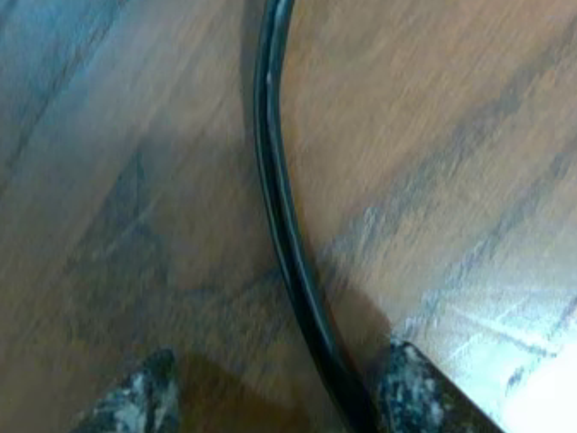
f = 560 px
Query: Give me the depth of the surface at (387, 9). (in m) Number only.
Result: 0.092
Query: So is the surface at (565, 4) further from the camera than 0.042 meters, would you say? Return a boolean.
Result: True
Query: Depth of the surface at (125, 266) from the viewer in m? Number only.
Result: 0.095
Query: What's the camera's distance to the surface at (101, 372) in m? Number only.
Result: 0.096
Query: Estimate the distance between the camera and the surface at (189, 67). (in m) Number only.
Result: 0.093
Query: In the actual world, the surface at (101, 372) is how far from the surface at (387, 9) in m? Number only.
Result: 0.079
